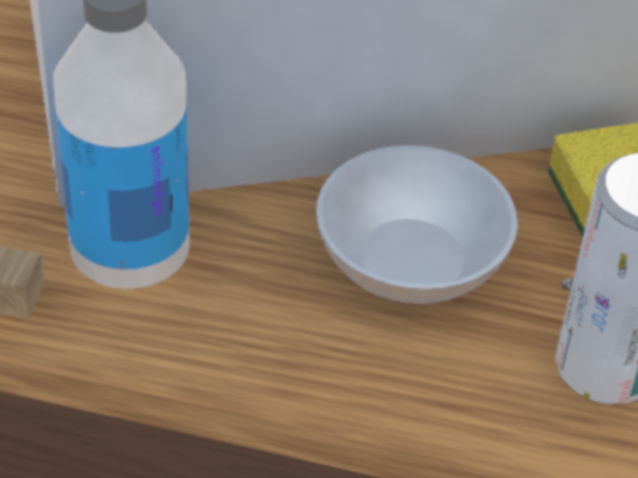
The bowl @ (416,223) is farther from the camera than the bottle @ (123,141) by 115 millimetres.
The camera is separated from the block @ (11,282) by 798 millimetres.
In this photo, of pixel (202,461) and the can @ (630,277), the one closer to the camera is the can @ (630,277).
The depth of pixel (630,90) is 905 millimetres.
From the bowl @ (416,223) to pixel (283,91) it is 107 millimetres.
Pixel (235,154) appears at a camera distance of 872 millimetres.
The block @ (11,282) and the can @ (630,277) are 315 millimetres apart.
